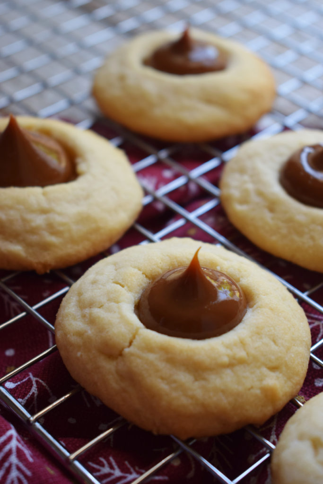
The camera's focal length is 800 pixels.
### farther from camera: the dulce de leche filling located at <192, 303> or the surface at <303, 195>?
the surface at <303, 195>

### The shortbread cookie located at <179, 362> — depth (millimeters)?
163 millimeters

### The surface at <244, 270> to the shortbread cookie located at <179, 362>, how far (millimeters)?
31 millimeters

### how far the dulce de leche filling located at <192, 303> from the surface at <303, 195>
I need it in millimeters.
55 millimeters

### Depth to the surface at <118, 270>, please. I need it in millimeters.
183 millimeters

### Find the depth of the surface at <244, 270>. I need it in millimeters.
184 millimeters

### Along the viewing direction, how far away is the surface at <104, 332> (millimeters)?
170 millimeters

